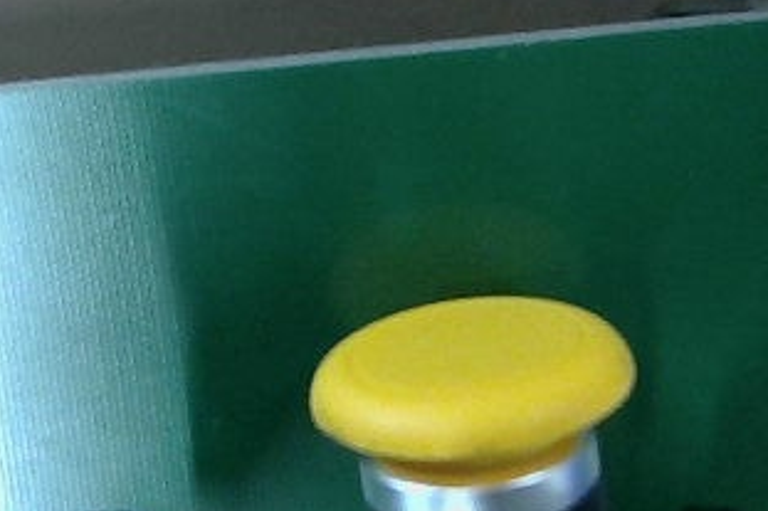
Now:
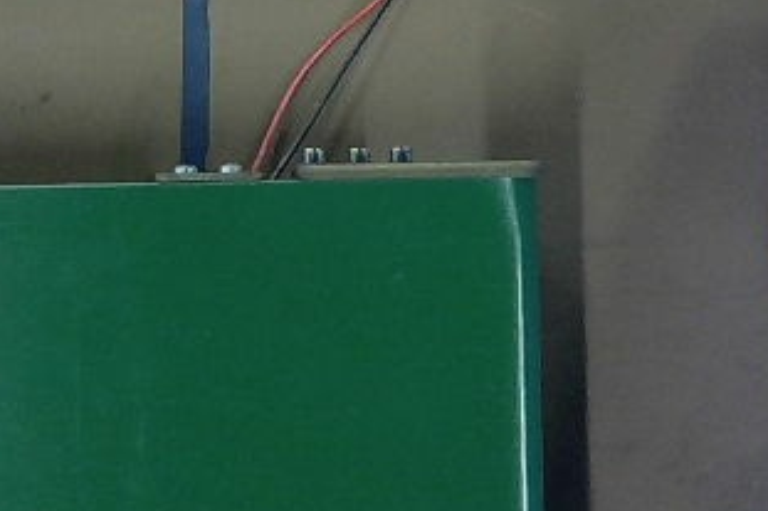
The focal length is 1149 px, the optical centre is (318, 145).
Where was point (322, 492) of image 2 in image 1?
out of view
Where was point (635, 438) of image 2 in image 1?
out of view
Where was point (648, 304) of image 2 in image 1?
out of view
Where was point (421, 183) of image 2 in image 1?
out of view
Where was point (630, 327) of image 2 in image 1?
out of view
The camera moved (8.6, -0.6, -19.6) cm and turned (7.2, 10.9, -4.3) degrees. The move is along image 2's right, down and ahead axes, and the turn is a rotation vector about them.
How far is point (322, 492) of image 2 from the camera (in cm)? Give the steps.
Same point in image 1: out of view, so can't triangulate
Estimated depth: about 36.1 cm
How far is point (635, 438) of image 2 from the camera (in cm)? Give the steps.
Same point in image 1: out of view, so can't triangulate
Estimated depth: about 44.7 cm
